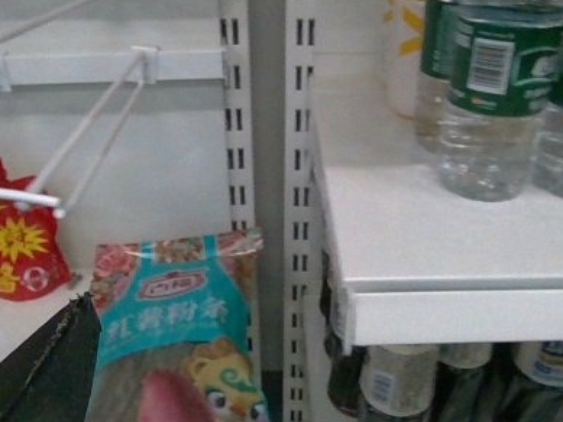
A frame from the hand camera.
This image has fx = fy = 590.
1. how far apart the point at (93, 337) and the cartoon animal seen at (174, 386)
Measured point to point, the point at (93, 337) and the cartoon animal seen at (174, 386) are 17 inches apart.
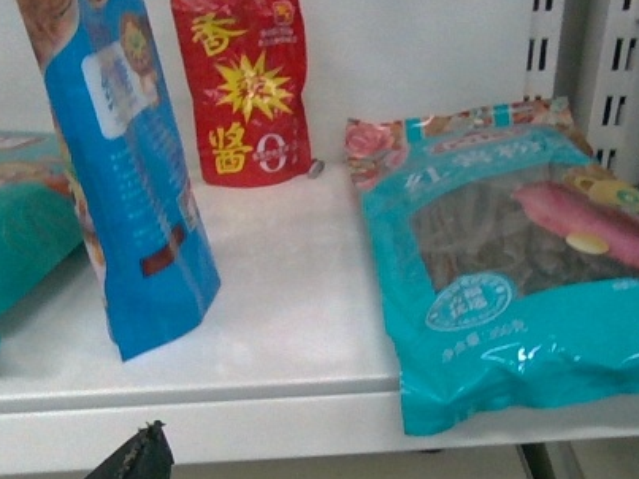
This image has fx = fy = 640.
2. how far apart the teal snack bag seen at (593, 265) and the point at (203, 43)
Measured point to point, the teal snack bag seen at (593, 265) and the point at (203, 43) are 14 inches apart.
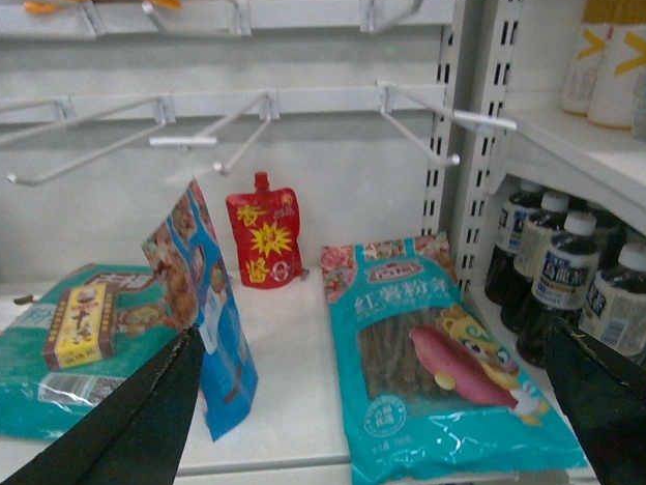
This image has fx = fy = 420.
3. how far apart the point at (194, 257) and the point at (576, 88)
Measured point to point, the point at (194, 257) and the point at (576, 88) are 20 inches apart.
